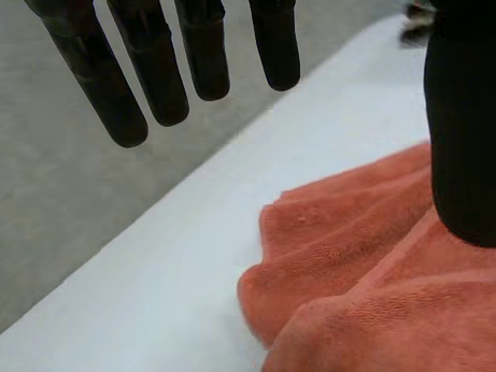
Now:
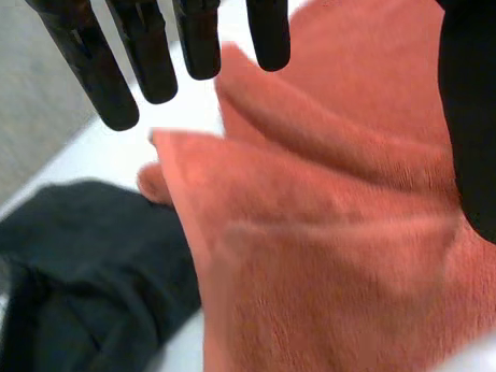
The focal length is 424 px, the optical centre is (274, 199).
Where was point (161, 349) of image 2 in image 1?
out of view
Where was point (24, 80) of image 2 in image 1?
out of view
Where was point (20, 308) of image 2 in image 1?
out of view
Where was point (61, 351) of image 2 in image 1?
out of view
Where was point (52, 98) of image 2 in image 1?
[3, 273]
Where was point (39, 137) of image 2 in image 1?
out of view
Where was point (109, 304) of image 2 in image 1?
out of view
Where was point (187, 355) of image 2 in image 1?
out of view
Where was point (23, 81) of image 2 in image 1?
out of view
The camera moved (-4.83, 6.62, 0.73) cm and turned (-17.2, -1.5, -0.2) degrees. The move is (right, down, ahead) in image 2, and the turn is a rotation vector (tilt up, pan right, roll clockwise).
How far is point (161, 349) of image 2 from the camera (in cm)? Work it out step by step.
In image 1: out of view, so can't triangulate
Estimated depth ≈ 26.3 cm
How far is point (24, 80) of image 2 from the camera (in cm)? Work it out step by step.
In image 1: out of view, so can't triangulate
Estimated depth ≈ 55.9 cm
